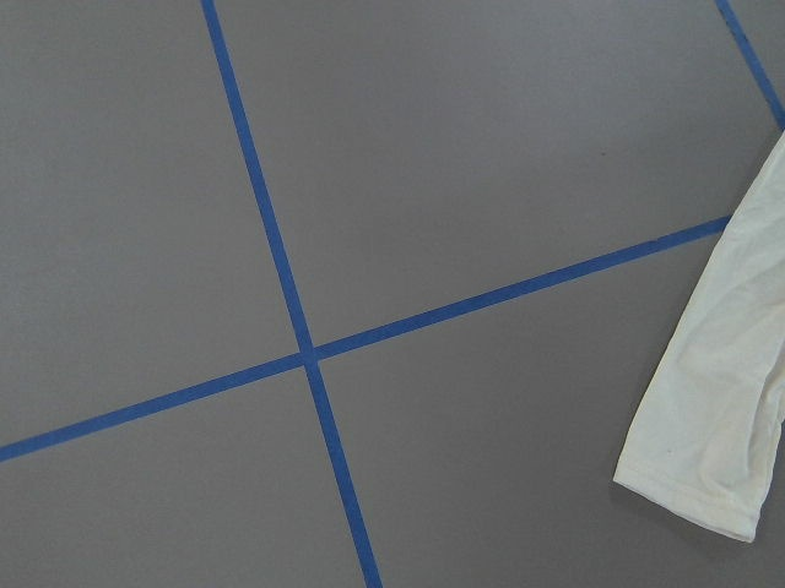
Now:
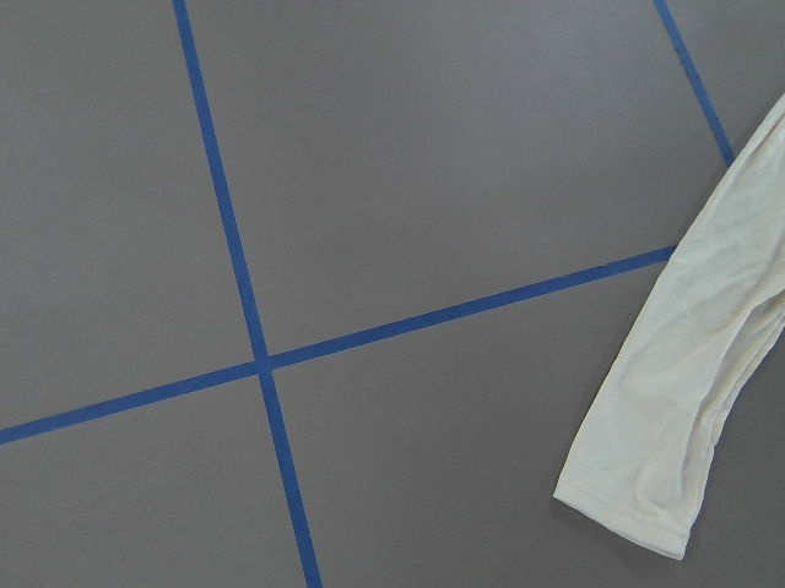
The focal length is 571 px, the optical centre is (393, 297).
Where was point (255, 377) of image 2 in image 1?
[302, 369]
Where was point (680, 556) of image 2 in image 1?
[750, 539]
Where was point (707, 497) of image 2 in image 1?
[775, 477]
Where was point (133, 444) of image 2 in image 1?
[183, 439]
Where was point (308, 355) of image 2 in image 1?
[353, 345]
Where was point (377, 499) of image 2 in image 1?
[430, 488]
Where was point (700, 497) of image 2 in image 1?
[769, 477]
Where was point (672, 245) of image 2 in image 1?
[727, 215]
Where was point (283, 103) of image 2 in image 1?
[316, 90]
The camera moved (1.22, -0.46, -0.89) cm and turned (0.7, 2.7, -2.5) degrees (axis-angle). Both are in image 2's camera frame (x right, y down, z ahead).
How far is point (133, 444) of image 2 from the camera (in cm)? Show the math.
Same point in image 1: (183, 439)
Lens distortion: small
Corrected for the turn = (183, 439) rotated by (-0.7, -2.7, 2.5) degrees = (145, 439)
Parallax in x = 145 - 133 = 12 px
Pixels from centre = 145 - 393 = -248 px
Depth = (focal length · move right - pixels from centre · move ahead) / parallax = (571 · 1.22 - (-248) · (-0.89)) / 12 = (696.62 - 220.72) / 12 = 475.9 / 12 = 39.7 cm
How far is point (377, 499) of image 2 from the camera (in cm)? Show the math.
Same point in image 1: (430, 488)
Lens distortion: small
Corrected for the turn = (430, 488) rotated by (-0.7, -2.7, 2.5) degrees = (395, 496)
Parallax in x = 395 - 377 = 18 px
Pixels from centre = 395 - 393 = 2 px
Depth = (focal length · move right - pixels from centre · move ahead) / parallax = (571 · 1.22 - 2 · (-0.89)) / 18 = (696.62 - (-1.78)) / 18 = 698.4 / 18 = 38.8 cm
